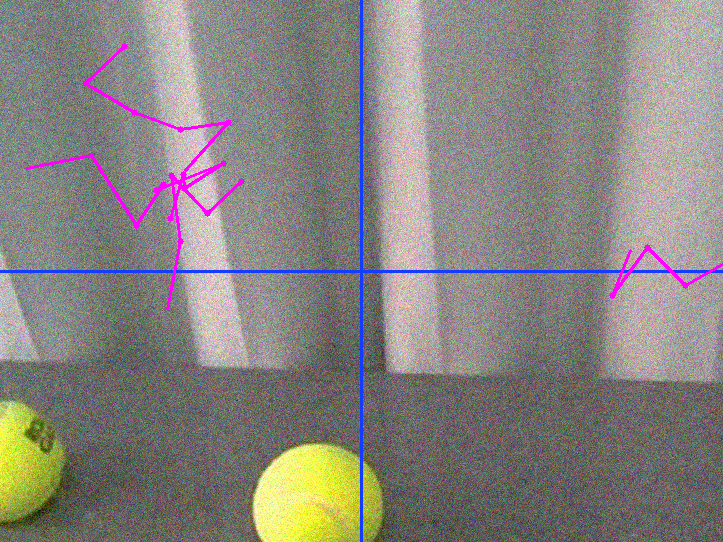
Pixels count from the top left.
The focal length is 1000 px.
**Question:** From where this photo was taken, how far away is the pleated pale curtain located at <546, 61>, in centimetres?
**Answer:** 64.1

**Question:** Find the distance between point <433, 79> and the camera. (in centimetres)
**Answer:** 63.2

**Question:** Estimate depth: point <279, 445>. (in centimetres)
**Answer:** 64.5

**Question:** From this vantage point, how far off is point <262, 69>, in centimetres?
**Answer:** 66.5

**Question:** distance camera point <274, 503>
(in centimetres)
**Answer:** 50.8

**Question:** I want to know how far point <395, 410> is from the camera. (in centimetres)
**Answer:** 67.6

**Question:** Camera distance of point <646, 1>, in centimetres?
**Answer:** 60.7

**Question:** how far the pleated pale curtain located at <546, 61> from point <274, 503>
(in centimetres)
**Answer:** 32.5

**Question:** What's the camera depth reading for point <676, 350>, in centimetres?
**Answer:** 69.1

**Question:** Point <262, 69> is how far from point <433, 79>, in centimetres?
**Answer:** 11.0

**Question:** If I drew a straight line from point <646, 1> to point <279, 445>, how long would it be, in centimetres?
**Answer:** 35.6

